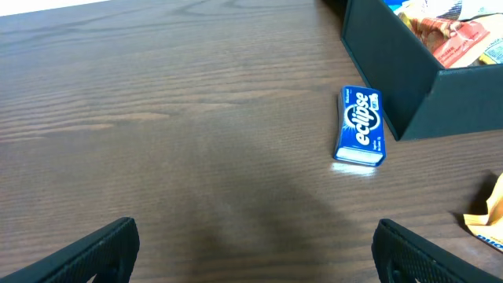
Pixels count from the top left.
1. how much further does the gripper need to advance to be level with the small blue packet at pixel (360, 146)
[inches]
4.6
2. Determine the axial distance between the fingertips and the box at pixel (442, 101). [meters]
0.120
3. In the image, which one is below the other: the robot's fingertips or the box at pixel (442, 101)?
the robot's fingertips
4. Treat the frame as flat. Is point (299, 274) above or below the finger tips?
below
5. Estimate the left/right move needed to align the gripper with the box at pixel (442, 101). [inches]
5.8 right
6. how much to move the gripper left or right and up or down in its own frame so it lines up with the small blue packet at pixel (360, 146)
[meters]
0.089 right and 0.024 down
